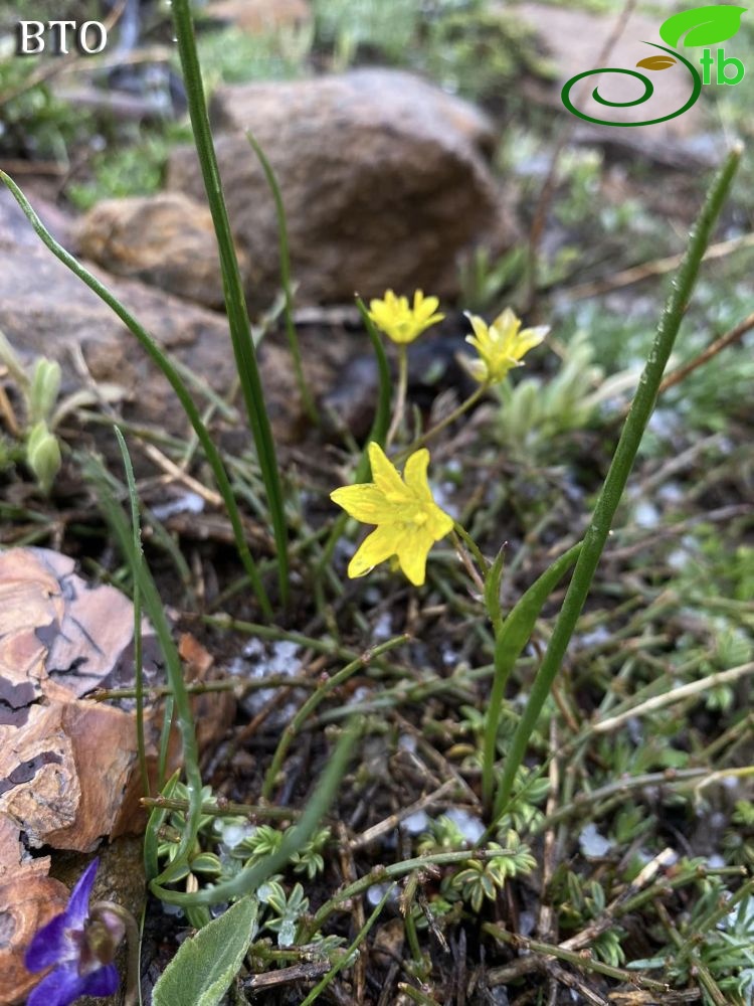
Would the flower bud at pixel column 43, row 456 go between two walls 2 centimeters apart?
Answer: Yep
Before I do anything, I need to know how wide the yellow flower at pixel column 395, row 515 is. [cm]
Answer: ~2 centimeters
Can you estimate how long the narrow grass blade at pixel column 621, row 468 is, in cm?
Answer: ~10 centimeters
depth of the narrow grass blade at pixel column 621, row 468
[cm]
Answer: ~16 centimeters
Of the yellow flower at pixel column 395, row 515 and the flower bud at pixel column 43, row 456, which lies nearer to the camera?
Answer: The yellow flower
